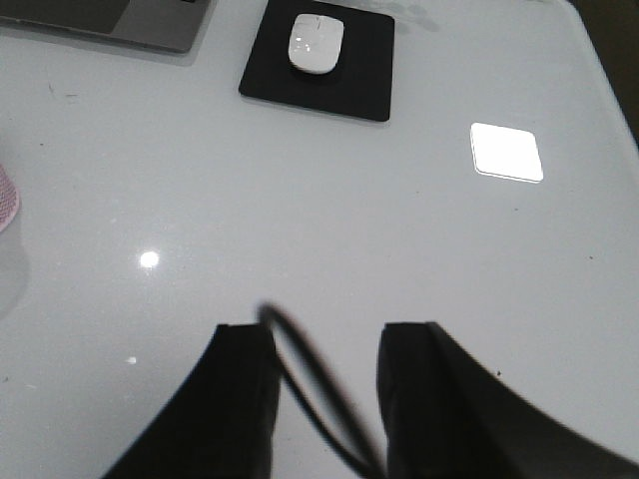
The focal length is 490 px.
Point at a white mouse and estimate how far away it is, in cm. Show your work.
Pixel: (316, 34)
Edge pixels: (289, 39), (339, 48)
Span in the image = √((339 − 289)² + (48 − 39)²) = 51 px
Real span ≈ 5.7 cm
Distance = focal length × real span ÷ span in the image = 490 × 5.7 ÷ 51 = 54.8 cm
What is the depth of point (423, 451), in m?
0.075
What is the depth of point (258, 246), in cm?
41.3
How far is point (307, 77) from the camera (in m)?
0.550
